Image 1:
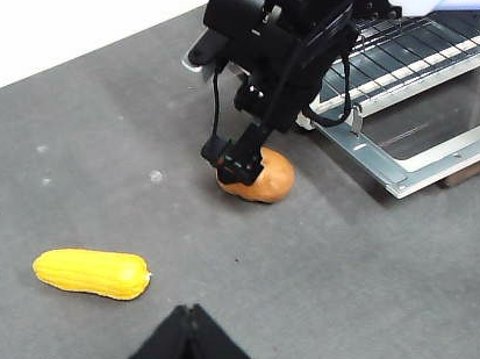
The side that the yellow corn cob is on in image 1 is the left.
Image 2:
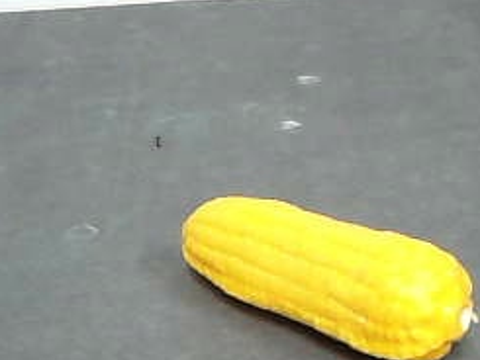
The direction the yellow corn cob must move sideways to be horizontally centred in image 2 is left.
